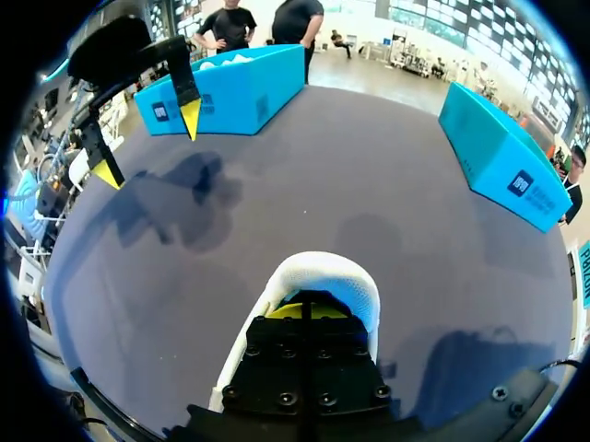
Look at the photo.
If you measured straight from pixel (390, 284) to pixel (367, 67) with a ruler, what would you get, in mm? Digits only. 4323
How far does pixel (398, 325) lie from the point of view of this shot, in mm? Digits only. 157
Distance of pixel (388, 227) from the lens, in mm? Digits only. 215
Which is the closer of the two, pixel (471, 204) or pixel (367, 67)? pixel (471, 204)
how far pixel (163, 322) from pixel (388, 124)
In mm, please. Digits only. 504
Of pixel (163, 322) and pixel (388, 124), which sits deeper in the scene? pixel (388, 124)
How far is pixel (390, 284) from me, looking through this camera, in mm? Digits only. 180
